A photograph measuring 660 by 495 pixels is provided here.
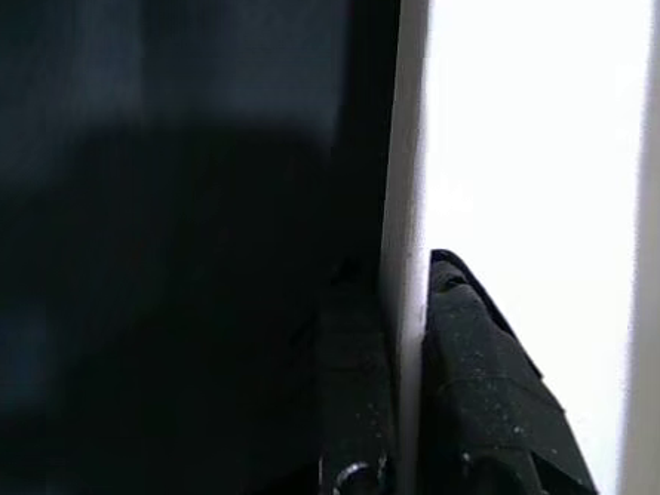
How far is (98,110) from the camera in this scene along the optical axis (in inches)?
4.35

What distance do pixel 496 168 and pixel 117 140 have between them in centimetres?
8.0

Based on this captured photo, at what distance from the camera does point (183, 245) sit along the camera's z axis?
0.370ft

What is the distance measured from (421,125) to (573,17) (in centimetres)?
10.0

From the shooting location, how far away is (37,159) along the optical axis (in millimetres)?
107

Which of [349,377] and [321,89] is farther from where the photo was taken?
[321,89]

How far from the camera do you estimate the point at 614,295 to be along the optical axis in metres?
0.149

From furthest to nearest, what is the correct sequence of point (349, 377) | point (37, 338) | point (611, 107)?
point (611, 107), point (37, 338), point (349, 377)

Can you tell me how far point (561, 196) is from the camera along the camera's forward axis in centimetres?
14.0

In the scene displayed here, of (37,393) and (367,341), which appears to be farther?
(37,393)

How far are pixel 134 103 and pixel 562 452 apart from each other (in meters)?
0.093

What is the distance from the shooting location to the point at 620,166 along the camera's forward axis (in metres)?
0.149

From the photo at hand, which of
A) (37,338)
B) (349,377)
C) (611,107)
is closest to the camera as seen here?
(349,377)

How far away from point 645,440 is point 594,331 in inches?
1.75

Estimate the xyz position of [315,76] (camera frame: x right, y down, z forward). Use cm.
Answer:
(-0.3, -3.5, 12.0)

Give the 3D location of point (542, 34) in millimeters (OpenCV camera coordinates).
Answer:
(51, -52, 141)

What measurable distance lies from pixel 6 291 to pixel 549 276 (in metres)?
0.113

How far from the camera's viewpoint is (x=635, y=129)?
0.499 feet

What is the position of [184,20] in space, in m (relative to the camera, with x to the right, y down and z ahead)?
(-0.029, -0.045, 0.115)

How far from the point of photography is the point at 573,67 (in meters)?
0.145

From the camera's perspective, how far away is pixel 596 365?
15.0cm

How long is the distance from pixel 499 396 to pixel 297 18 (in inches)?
3.47

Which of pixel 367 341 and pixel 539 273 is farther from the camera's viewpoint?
pixel 539 273
